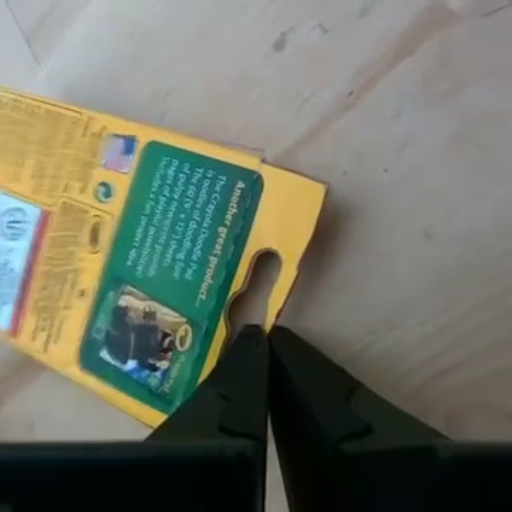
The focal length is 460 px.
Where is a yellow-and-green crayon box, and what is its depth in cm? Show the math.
Pixel: (103, 256)
Edges: (62, 373), (154, 127)
Apparent span = sqrt((154 - 62)^2 + (373 - 127)^2) = 263 px
Actual span: about 7.0 cm
Depth = focal length * actual span / apparent span = 460 * 7.0 / 263 = 12.2 cm
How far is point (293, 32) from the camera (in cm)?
11.5
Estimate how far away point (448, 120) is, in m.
0.094
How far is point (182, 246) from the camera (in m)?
0.111
